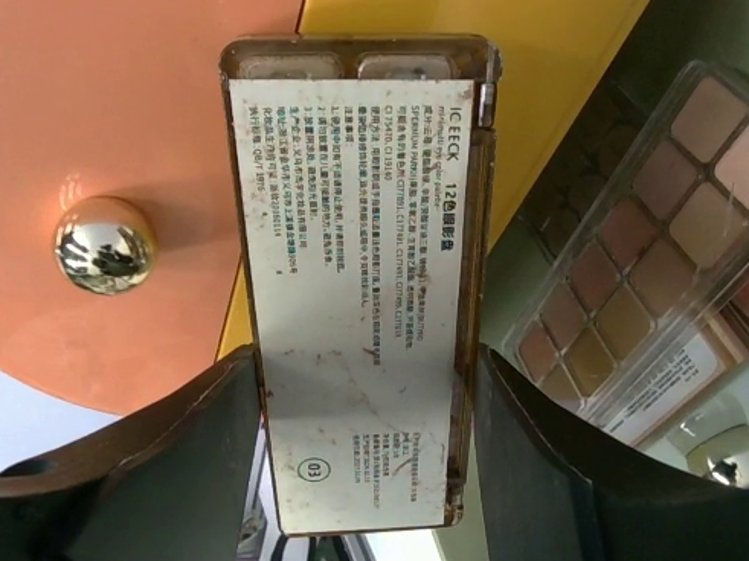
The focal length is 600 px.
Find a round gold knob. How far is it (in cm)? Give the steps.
Location: (106, 237)
Opposite edges: (106, 197), (106, 294)
Size in the image = 294 - 197 = 97 px
True size: about 2.4 cm
Distance from the camera = focal length * true size / size in the image = 600 * 2.4 / 97 = 14.8 cm
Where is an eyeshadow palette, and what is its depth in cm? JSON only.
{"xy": [722, 171], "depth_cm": 16.4}
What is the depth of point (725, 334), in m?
0.167
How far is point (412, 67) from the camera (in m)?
0.104
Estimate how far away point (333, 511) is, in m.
0.157
